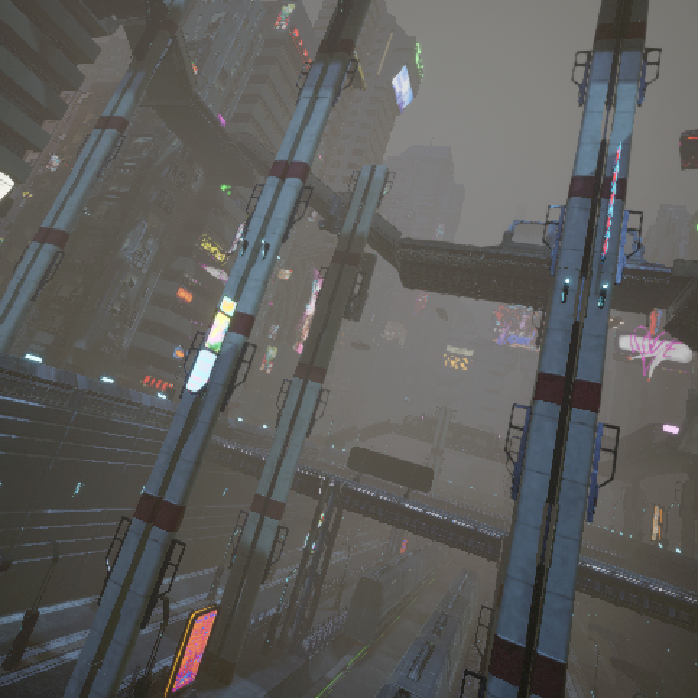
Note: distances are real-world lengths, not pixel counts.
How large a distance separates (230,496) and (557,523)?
38938 mm

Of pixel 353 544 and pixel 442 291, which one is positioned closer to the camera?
pixel 442 291

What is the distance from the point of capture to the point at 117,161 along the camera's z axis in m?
46.5

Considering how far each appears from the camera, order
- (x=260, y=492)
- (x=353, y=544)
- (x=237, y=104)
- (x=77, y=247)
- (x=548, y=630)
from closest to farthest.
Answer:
(x=548, y=630)
(x=260, y=492)
(x=77, y=247)
(x=237, y=104)
(x=353, y=544)

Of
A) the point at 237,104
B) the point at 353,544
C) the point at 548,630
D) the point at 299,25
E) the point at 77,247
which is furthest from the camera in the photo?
the point at 353,544

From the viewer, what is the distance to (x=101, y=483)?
110ft

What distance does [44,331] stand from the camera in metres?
45.3

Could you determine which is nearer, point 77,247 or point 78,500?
point 78,500

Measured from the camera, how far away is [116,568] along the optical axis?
2097 cm

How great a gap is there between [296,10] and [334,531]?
61.6 m

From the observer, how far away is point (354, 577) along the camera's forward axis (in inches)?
2292

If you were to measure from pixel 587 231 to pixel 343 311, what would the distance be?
17.9m

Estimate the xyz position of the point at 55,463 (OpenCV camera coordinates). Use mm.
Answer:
(-18000, 6814, 29477)

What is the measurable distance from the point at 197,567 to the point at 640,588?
36795 millimetres

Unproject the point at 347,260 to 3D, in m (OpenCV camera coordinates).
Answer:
(-0.11, -6.79, 34.34)

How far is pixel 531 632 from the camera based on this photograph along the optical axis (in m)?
16.2

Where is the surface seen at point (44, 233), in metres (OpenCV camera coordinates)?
(-19.49, -7.52, 29.23)

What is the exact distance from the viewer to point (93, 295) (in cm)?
4341

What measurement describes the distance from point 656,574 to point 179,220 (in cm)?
5860

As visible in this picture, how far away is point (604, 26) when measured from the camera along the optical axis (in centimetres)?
2111

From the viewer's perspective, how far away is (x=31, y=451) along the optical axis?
27.8 meters

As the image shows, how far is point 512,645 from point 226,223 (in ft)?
162
